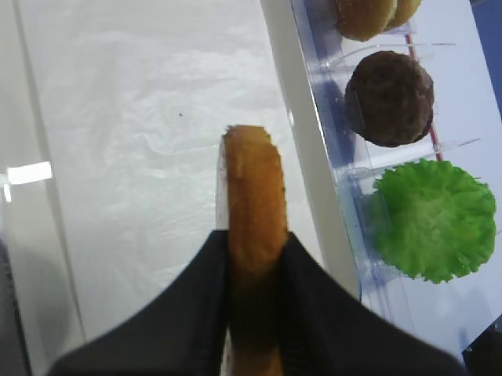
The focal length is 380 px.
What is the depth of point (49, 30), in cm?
25.8
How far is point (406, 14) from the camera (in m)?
0.371
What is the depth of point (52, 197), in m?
0.242
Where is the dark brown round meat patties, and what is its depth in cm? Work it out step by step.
Pixel: (390, 97)
Edge pixels: (385, 146), (392, 51)
Size in the image = sqrt((392 - 385)^2 + (146 - 51)^2) = 95 px
Actual size ≈ 8.6 cm
Depth = focal length * actual size / size in the image = 380 * 8.6 / 95 = 34.4 cm
